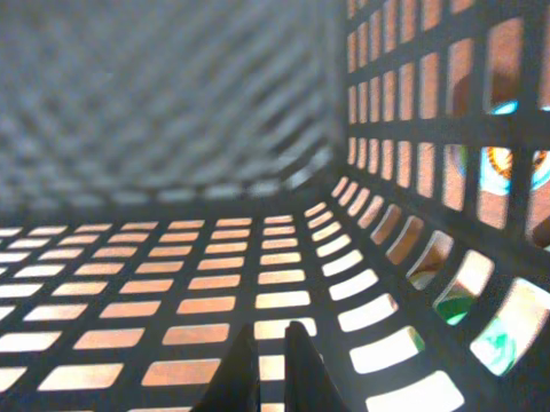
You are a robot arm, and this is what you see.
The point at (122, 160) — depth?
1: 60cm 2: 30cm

2

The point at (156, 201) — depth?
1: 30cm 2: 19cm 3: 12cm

1

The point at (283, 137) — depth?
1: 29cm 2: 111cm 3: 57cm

1

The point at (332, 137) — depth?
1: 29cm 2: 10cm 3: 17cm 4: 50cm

1

